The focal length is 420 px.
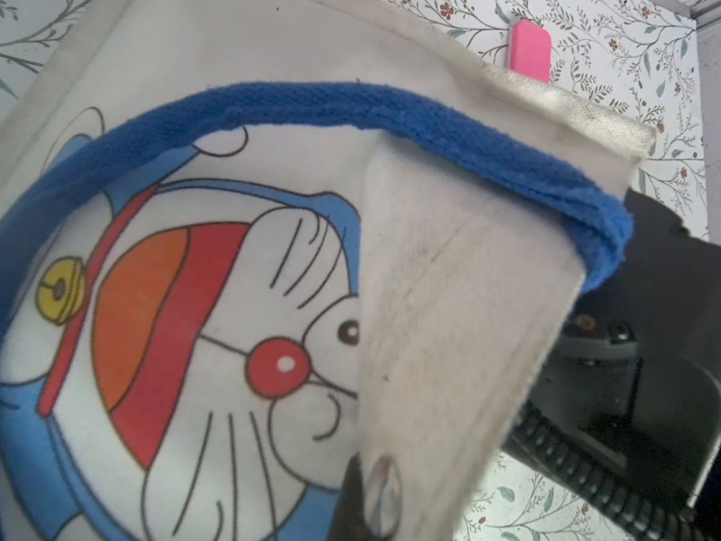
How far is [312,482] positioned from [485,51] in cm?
41.2

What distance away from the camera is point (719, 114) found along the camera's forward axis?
0.61 meters

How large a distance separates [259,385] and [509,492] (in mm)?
380

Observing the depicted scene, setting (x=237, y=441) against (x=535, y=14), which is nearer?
(x=237, y=441)

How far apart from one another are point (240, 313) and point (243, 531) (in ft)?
0.17

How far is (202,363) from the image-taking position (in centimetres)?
12.6

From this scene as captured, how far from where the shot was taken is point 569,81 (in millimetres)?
452

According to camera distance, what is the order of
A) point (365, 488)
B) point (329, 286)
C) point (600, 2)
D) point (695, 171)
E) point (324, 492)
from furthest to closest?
1. point (695, 171)
2. point (600, 2)
3. point (329, 286)
4. point (324, 492)
5. point (365, 488)

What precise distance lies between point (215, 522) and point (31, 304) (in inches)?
3.69

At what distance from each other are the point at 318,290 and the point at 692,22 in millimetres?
757

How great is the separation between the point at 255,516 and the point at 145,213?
96mm

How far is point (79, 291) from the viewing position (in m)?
0.14

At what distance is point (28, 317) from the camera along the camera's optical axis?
144 mm

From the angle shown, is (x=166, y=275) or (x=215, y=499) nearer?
(x=215, y=499)

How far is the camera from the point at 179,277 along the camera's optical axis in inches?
5.32

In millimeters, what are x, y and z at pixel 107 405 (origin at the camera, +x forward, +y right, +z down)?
(127, -72, 36)

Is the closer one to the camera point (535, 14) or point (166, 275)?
point (166, 275)

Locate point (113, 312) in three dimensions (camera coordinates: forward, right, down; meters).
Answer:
(0.136, -0.076, 0.012)

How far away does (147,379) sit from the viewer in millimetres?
127

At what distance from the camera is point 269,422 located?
11.7cm

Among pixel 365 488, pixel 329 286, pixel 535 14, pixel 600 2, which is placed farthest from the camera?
pixel 600 2

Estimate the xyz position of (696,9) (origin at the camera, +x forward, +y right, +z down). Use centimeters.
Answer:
(58.8, 52.2, -38.0)

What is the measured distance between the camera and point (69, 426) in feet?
0.42
